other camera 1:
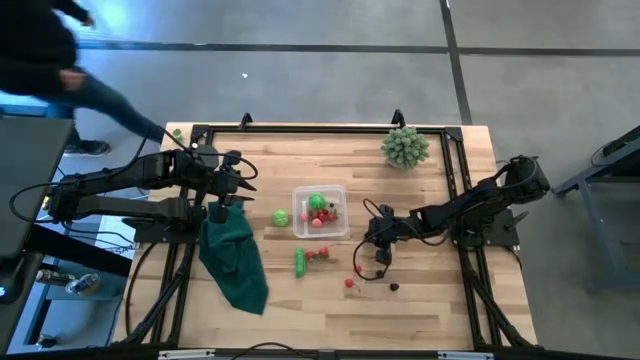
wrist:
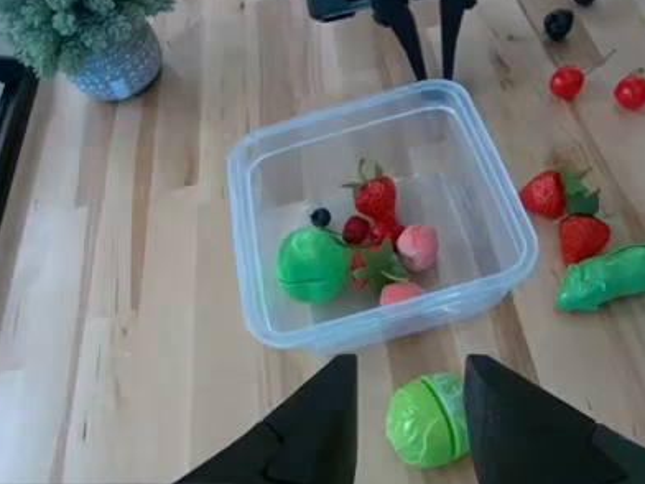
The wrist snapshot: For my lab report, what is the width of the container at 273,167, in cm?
Just about 17.8 centimetres.
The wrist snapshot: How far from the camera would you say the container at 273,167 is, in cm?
Estimated at 40.4 centimetres.
